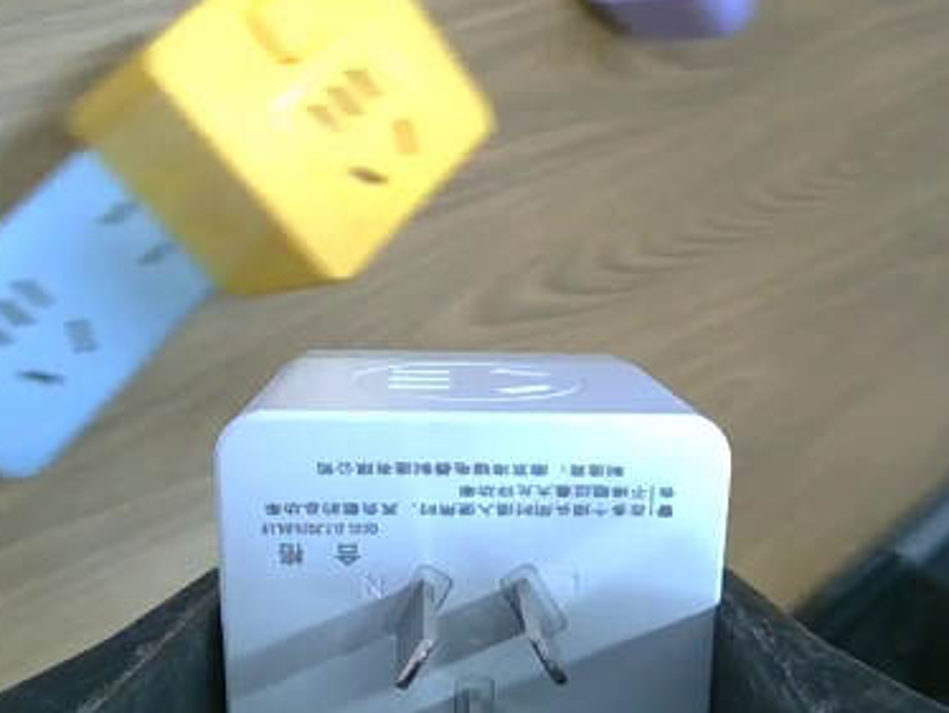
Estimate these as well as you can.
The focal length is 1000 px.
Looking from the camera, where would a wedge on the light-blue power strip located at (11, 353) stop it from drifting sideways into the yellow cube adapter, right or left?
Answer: Right.
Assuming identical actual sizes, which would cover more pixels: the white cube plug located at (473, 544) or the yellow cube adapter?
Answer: The white cube plug.
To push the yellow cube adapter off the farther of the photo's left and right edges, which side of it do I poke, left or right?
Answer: Left.
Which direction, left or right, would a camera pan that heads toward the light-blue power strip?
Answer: Left.
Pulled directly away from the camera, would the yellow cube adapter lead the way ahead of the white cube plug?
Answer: Yes.
